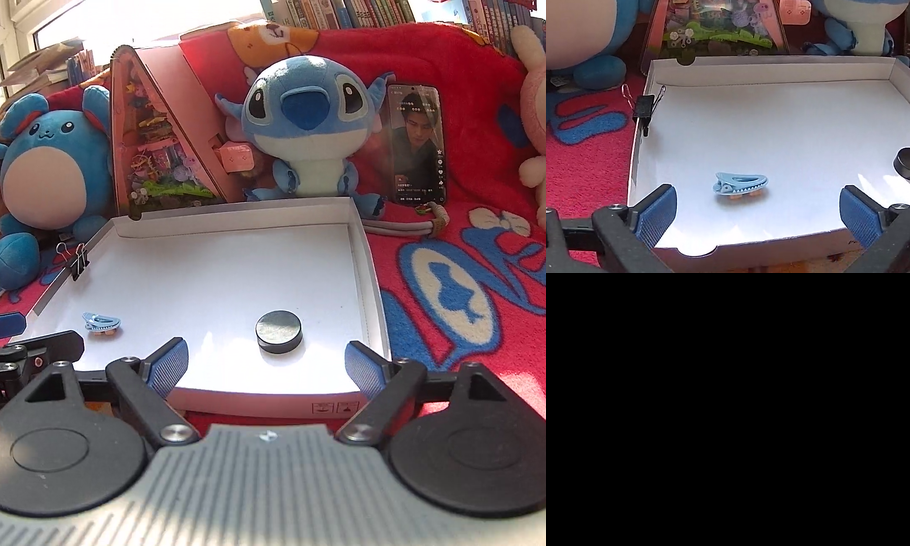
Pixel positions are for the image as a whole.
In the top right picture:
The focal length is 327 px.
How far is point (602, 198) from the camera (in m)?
0.212
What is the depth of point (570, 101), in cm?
30.8
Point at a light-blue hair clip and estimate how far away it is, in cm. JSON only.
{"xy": [739, 184], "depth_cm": 22.2}
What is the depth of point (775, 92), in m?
0.350
